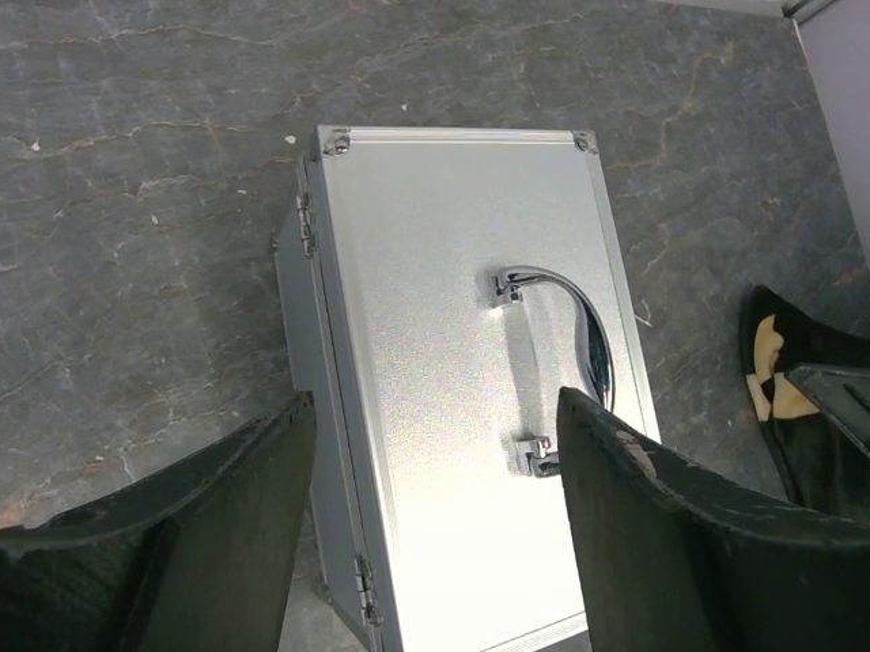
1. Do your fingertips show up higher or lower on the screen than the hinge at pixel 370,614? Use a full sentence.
The fingertips are higher in the camera image.
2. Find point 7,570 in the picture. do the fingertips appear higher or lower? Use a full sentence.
In the picture, the fingertips appear higher than point 7,570.
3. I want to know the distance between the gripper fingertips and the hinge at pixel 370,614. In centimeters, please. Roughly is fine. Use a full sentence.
Measured from the fingertips, the hinge at pixel 370,614 is 16 cm away.
